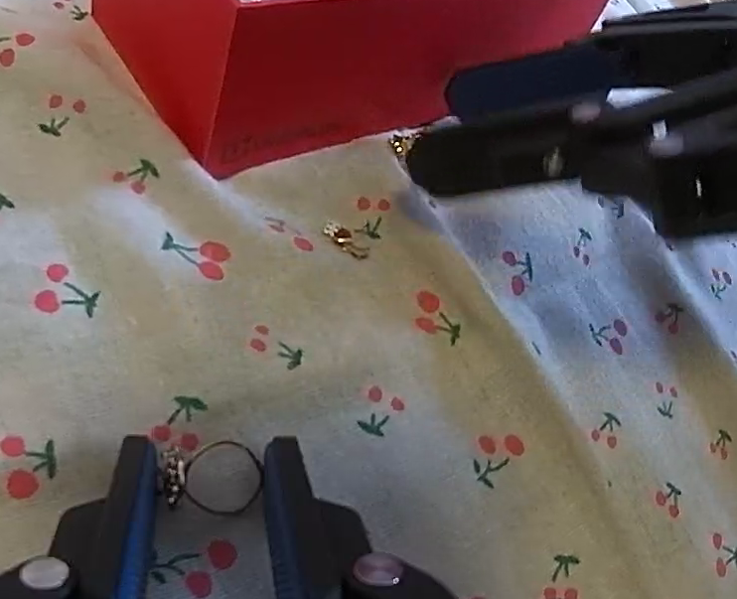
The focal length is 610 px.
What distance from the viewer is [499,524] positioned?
140mm

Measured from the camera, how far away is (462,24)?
0.173 meters

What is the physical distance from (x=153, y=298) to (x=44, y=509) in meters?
0.055

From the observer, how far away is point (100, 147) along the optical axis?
0.149 metres

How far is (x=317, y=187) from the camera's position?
0.571 feet

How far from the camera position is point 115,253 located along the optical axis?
13.7 centimetres

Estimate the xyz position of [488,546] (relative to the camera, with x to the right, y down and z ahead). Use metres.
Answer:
(0.031, 0.057, 0.135)

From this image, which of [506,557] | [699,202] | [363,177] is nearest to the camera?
[699,202]

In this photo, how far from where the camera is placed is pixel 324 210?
17.1cm

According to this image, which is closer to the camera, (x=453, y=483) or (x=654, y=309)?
(x=453, y=483)

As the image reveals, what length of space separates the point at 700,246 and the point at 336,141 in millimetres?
160

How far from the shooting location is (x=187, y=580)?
10.7 cm

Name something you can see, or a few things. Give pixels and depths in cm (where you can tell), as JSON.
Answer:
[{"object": "dark ornament", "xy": [174, 474], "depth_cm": 11.6}, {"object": "ring", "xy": [222, 476]}]

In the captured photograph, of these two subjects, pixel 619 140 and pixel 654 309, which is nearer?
pixel 619 140

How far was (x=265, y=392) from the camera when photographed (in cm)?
13.5

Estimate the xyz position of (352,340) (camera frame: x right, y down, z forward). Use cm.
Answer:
(-0.4, 1.0, 15.2)

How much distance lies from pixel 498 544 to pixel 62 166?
0.479ft

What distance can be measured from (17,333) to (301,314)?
0.068 metres
